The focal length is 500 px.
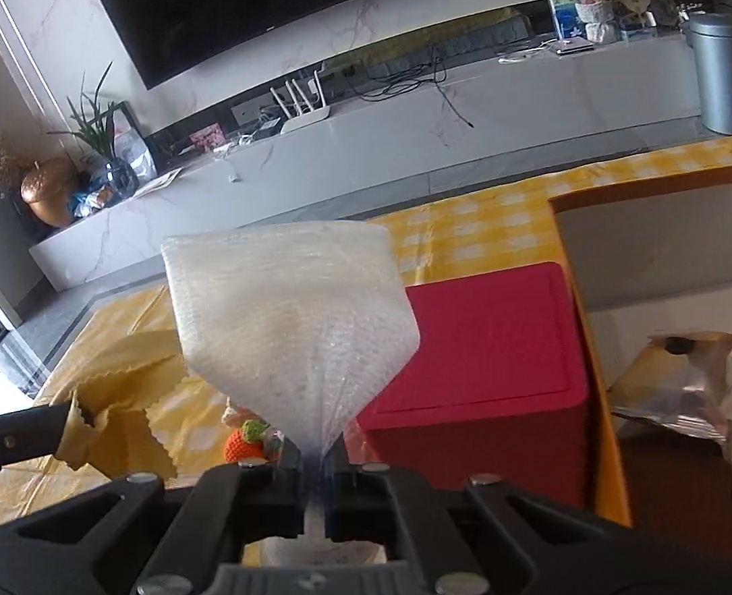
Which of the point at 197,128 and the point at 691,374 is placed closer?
the point at 691,374

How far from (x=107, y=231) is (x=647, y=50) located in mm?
2347

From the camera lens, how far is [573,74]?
4.970 ft

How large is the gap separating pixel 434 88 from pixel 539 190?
116.7 centimetres

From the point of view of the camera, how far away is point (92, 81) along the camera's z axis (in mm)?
1877

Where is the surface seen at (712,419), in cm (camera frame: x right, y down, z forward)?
(18.9, 6.2, 22.1)

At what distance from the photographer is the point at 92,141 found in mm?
1935

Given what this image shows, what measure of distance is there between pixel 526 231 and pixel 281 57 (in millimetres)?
1640

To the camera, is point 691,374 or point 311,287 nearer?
point 311,287

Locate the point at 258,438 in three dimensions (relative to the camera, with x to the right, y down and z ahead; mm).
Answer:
(-83, 110, 377)

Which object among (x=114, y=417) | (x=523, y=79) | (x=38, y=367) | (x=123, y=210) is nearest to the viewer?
(x=114, y=417)

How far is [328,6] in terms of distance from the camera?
5.277 feet

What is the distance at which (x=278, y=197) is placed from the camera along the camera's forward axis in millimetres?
1921

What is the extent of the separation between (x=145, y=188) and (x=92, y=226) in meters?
0.385

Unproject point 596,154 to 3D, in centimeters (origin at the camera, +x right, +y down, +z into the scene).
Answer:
(77.3, -47.8, 151.2)

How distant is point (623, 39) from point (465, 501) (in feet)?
6.241

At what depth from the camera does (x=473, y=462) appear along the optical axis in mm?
247

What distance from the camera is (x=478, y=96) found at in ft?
5.288

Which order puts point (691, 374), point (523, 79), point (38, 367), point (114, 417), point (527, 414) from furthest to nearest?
point (38, 367)
point (523, 79)
point (691, 374)
point (527, 414)
point (114, 417)

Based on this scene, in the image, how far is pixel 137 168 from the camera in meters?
2.074

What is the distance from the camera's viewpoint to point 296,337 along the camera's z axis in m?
0.118

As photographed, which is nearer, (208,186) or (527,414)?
(527,414)

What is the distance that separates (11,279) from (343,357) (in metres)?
2.804
